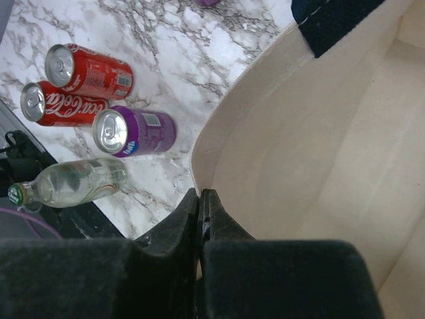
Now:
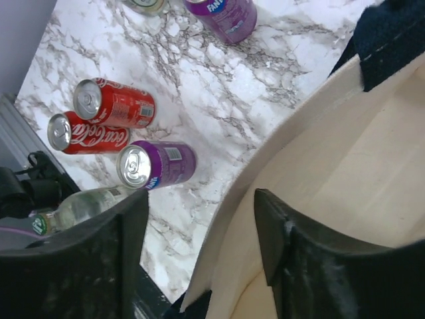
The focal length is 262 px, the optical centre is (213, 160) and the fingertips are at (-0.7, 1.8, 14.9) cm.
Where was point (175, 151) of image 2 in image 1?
[153, 118]
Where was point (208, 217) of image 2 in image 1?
[190, 185]
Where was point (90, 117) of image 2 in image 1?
[63, 84]
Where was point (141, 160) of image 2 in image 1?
[118, 125]
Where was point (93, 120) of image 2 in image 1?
[67, 88]
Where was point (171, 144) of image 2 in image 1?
[150, 111]
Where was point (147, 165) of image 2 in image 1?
[124, 131]
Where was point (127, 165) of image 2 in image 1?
[104, 130]
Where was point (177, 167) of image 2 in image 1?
[156, 133]
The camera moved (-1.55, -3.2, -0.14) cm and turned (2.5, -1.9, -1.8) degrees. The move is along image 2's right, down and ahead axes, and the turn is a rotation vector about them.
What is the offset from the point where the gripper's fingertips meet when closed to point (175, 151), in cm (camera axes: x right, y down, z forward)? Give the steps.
Same point in image 1: (153, 118)
Lens distortion: small
Without the rotation = (153, 118) rotated by (-2.5, 1.9, 1.8) degrees = (164, 128)
Disparity in y = 128 - 151 = -23 px
Pixels from centre = 128 - 160 = -32 px
Depth = (focal length * move down - pixels from centre * move ahead) / disparity = (262 * (-3.2) - (-32) * (-0.14)) / (-23) = (-838.4 - 4.48) / (-23) = -842.88 / (-23) = 36.6 cm
Right of the camera = (x - centre x) * depth / focal length = (175 - 213) * 36.6 / 262 = -5.3 cm
Down from the camera = (y - centre y) * depth / focal length = (151 - 160) * 36.6 / 262 = -1.3 cm
From the fingertips = (right, down, depth) - fingertips = (-5.3, -1.3, 36.6) - (-0.7, 1.8, 14.9) = (-4.6, -3.1, 21.7) cm
Would closing now pinch that exact spot? no
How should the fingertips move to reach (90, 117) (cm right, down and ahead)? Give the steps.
Same point in image 1: (63, 84)
Lens distortion: small
Without the rotation = (63, 84) rotated by (-2.5, 1.9, 1.8) degrees = (78, 93)
Disparity in y = 93 - 117 = -24 px
Pixels from centre = 93 - 160 = -67 px
Depth = (focal length * move down - pixels from centre * move ahead) / disparity = (262 * (-3.2) - (-67) * (-0.14)) / (-24) = (-838.4 - 9.38) / (-24) = -847.78 / (-24) = 35.3 cm
Right of the camera ~ -16.7 cm
Down from the camera ~ -5.9 cm
From the fingertips = (right, down, depth) - fingertips = (-16.7, -5.9, 35.3) - (-0.7, 1.8, 14.9) = (-16.0, -7.7, 20.4) cm
Would closing now pinch that exact spot? no
